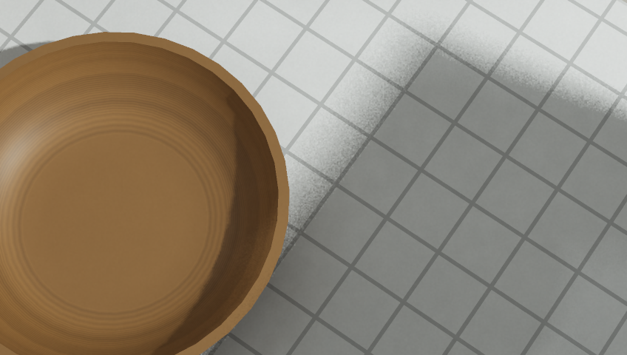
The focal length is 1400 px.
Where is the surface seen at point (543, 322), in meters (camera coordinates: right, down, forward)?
(0.064, 0.041, 0.391)

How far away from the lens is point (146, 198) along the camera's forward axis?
39.9 centimetres

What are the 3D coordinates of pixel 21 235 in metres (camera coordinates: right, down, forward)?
(-0.083, 0.016, 0.396)

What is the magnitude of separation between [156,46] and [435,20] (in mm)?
86

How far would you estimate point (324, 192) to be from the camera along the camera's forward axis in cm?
40.4

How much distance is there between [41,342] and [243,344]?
0.182 feet

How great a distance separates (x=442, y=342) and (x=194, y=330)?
69mm

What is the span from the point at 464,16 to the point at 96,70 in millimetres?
111

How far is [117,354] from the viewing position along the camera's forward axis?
377mm

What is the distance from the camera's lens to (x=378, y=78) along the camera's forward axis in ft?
1.361

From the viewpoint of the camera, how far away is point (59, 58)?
1.298 feet

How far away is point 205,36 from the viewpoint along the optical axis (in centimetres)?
42.0

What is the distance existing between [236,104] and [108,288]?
2.47 inches

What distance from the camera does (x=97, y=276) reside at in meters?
0.392

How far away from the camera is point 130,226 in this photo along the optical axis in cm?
39.7

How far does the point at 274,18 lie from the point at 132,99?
0.051m

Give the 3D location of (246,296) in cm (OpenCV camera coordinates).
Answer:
(-1.8, 3.2, 37.0)

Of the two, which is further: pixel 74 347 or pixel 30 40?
pixel 30 40

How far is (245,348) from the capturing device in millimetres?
389

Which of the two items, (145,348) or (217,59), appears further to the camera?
(217,59)

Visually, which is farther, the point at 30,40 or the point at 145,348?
the point at 30,40
